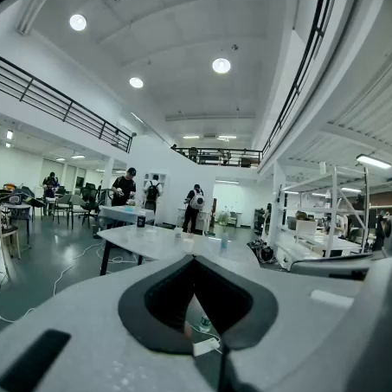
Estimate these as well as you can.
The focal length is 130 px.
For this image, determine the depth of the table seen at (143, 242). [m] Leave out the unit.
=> 0.895
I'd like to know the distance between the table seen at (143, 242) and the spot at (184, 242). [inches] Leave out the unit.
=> 12.1
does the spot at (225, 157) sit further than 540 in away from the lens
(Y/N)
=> N
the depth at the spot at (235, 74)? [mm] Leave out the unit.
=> 3959
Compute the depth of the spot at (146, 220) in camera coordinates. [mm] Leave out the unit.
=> 2249
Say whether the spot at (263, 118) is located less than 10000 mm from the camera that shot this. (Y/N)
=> Y
